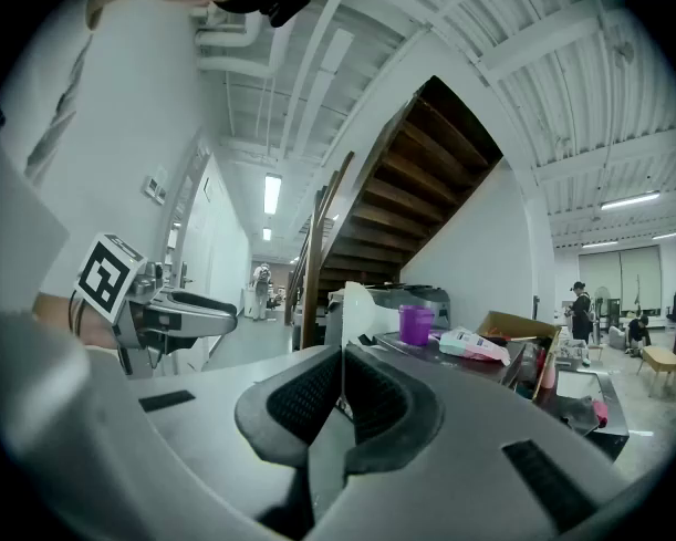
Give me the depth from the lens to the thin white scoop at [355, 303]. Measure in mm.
134 mm.
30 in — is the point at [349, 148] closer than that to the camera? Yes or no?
No
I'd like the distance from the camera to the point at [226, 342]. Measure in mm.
I'd estimate 2437 mm.
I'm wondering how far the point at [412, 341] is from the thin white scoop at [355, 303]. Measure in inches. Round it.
Roughly 29 in in a straight line.
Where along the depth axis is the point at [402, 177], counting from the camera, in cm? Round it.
About 136 cm from the camera.
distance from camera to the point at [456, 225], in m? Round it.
About 1.74 m from the camera.
